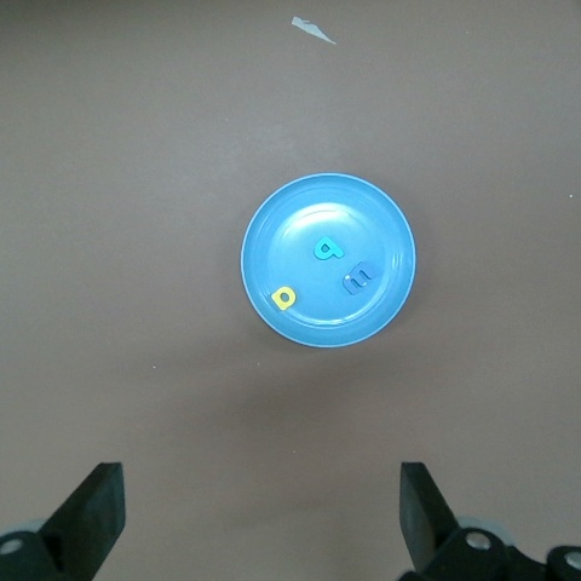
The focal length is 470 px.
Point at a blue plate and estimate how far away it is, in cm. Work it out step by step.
Position in the image: (328, 253)
Opposite edges: (266, 322), (389, 199)
Size in pixels = √((389 - 266)² + (322 - 199)²) = 174 px
Actual size ≈ 19.7 cm
Depth = focal length × actual size / size in pixels = 470 × 19.7 / 174 = 53.2 cm
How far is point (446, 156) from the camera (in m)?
0.542
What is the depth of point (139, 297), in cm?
55.3
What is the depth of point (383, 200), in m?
0.525
